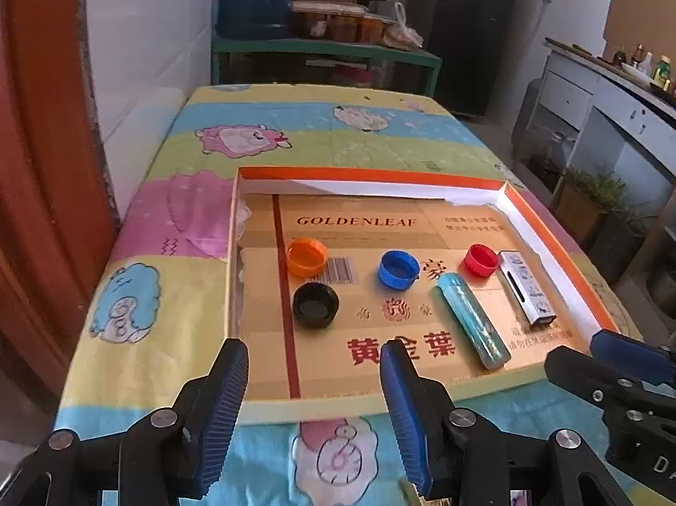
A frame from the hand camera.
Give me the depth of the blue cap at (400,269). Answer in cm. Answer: 27.9 cm
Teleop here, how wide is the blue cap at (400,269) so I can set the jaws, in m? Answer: 0.031 m
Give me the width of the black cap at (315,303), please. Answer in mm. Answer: 31 mm
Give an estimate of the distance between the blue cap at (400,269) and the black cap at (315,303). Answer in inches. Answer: 3.1 in
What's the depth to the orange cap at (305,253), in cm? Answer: 27.5 cm
